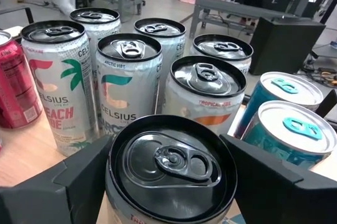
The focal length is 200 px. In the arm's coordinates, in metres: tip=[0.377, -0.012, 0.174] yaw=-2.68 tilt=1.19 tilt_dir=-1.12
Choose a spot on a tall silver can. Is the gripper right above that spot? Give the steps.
Tall silver can: pixel (171, 162)
Spot straight below the gripper: (171, 144)
Offset right in the picture ≈ -0.002 m
Offset up in the picture ≈ -0.020 m
Picture right, in the arm's axes = (cos(yaw), sin(yaw)) = (cos(-2.68), sin(-2.68)) = (-0.895, -0.445)
Picture up, in the arm's axes = (-sin(yaw), cos(yaw)) = (0.445, -0.895)
Move = offset right · picture right + offset up · picture up = -0.002 · (-0.895, -0.445) + (-0.020) · (0.445, -0.895) = (-0.007, 0.019) m
Goal = tip + move = (0.377, -0.012) + (-0.007, 0.019) = (0.370, 0.007) m
Length of the move = √((-0.007)² + 0.019²) = 0.02025 m
Lined up (within 0.02 m)? 0.02025 ≥ 0.02, so no
